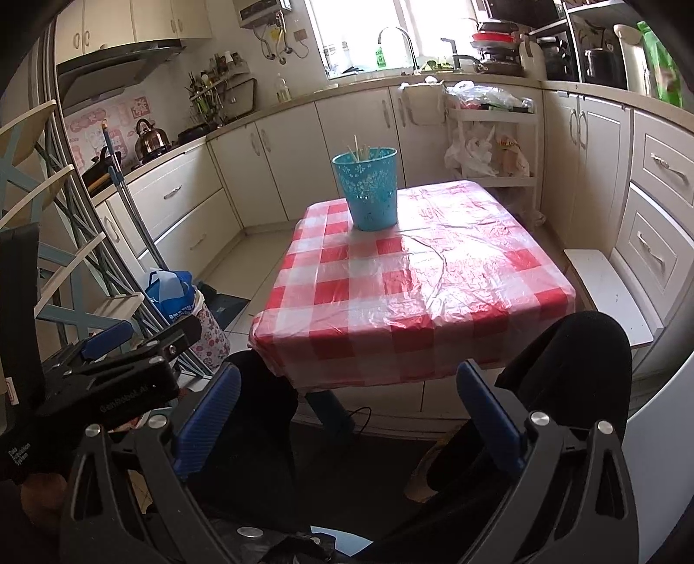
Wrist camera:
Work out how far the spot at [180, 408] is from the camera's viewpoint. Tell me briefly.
I'd say 0.074 metres.
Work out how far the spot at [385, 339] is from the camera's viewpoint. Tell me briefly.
I'd say 0.351 metres.
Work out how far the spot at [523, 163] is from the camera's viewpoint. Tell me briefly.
I'd say 0.862 metres.
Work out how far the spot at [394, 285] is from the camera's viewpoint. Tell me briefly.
I'd say 0.411 metres.
